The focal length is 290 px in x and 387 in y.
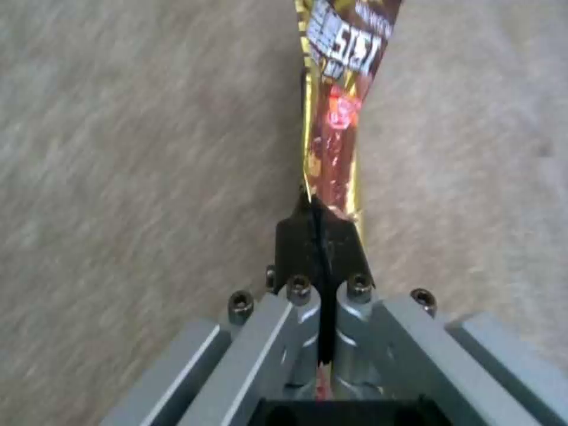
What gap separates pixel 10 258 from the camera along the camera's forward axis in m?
0.107

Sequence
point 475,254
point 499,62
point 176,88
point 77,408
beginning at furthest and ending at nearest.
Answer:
point 499,62, point 475,254, point 176,88, point 77,408

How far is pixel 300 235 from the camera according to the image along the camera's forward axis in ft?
0.387

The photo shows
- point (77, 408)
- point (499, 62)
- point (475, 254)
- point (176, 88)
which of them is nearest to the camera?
point (77, 408)

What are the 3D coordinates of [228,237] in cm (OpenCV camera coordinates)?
(-2.8, 0.9, 14.3)

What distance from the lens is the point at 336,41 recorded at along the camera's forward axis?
5.04 inches

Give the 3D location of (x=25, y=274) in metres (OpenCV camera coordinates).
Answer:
(-0.098, 0.017, 0.108)

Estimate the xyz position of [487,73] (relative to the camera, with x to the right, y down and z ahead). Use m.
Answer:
(0.218, -0.113, 0.305)

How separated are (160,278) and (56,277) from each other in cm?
3.8

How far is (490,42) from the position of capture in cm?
32.4

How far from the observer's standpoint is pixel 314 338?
9.6 centimetres

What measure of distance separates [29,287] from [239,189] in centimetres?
9.1

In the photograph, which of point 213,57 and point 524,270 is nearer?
point 213,57

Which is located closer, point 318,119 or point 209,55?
point 318,119

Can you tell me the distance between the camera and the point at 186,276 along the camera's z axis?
0.130 meters

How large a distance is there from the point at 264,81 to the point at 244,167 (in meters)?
0.047

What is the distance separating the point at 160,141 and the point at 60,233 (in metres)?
0.050

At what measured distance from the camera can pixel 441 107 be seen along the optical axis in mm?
252

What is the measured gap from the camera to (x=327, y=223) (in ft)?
0.407

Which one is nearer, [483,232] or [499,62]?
[483,232]

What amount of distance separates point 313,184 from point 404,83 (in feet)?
0.492

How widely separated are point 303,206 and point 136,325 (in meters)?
0.081

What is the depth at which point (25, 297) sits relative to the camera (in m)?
0.106
